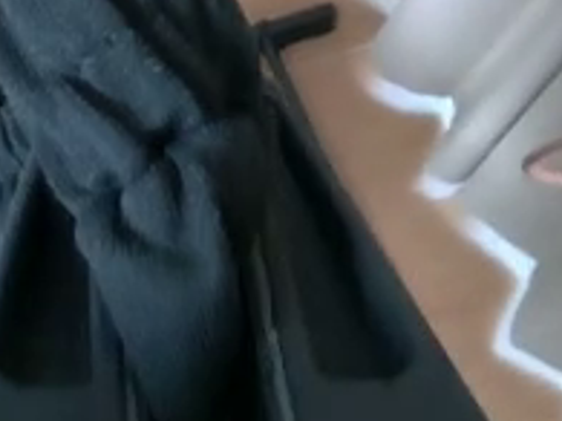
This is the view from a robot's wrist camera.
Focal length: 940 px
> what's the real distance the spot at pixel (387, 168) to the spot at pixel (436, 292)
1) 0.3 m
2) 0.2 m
2
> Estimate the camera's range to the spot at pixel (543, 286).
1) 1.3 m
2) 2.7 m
1
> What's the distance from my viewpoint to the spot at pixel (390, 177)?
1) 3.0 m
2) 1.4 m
2
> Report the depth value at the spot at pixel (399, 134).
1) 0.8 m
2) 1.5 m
2
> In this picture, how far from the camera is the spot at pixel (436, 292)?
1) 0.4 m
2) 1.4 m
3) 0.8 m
2
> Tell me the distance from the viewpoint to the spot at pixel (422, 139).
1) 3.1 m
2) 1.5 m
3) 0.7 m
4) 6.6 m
2
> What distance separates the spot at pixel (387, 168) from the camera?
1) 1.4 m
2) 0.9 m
1
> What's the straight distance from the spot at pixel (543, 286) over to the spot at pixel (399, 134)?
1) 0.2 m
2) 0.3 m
2
